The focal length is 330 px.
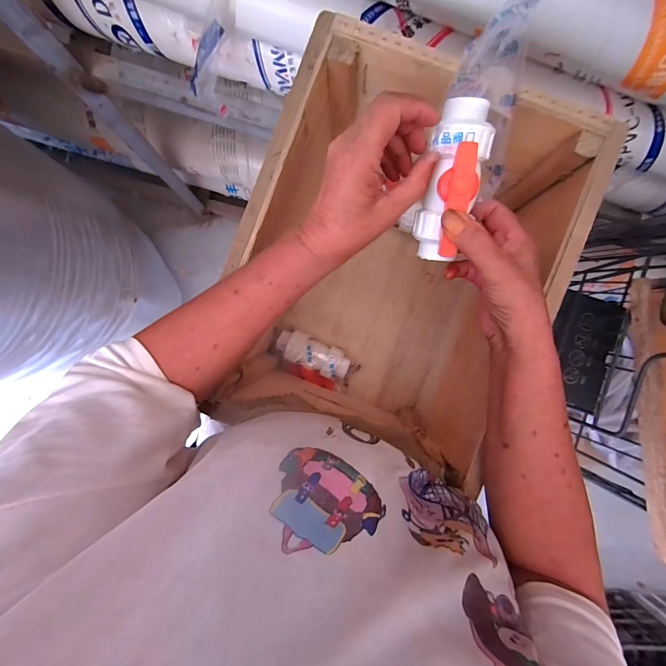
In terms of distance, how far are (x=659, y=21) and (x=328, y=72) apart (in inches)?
12.34

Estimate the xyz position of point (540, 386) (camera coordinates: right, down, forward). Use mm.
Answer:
(163, 42, 252)

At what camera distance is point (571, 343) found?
660mm

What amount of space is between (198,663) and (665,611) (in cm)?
260.9

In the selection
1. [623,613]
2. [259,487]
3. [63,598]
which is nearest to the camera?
[63,598]

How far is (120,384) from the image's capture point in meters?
0.24

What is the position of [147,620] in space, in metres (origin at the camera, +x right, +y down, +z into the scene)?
(-0.068, 0.105, 0.120)

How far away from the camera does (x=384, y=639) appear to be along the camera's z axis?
0.458 ft

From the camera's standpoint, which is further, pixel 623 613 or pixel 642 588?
pixel 642 588

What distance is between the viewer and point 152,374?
260 millimetres

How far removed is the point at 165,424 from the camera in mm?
227

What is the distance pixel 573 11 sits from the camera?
0.987 ft

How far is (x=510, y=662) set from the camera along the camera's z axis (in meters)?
0.16

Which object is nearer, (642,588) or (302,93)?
(302,93)

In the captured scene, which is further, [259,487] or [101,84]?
[101,84]

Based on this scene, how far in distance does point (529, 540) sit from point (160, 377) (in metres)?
0.32

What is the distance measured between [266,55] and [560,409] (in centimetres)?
55.8

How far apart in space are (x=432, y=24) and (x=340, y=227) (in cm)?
33.4

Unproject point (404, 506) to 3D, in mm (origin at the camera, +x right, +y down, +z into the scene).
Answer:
(51, 123, 230)

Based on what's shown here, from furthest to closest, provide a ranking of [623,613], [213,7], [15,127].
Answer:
[623,613]
[15,127]
[213,7]

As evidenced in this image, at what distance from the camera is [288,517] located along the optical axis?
174 mm

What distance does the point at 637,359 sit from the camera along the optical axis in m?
0.47

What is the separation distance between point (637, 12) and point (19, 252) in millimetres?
853
